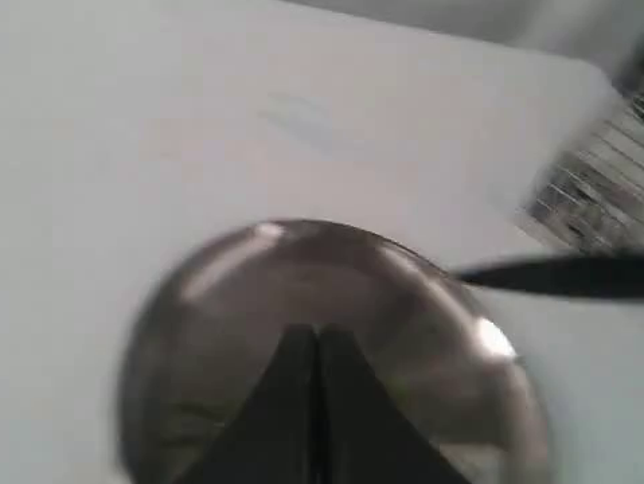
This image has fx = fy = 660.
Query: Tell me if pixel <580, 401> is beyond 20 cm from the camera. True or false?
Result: true
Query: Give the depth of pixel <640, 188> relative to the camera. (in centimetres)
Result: Roughly 66 cm from the viewpoint.
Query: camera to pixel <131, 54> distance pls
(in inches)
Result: About 21 in.
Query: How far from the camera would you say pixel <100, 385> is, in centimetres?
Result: Close to 33 cm.
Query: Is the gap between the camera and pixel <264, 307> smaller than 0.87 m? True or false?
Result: true
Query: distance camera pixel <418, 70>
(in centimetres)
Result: Close to 68 cm.
